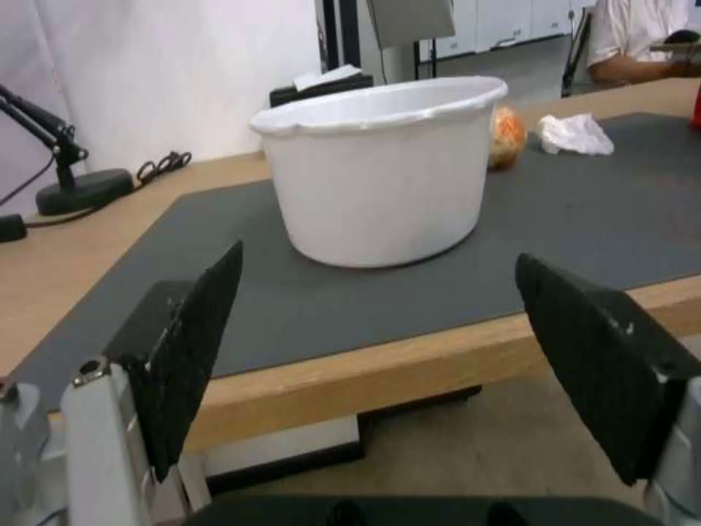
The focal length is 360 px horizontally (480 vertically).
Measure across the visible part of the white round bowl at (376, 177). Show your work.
Actual span ≈ 17.5 cm
Edges: (276, 194), (488, 158)
Span in the image = √((488 − 276)² + (194 − 158)²) = 215 px
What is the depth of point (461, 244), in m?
0.306
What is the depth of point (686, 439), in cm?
6.8
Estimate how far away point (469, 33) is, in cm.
270.1
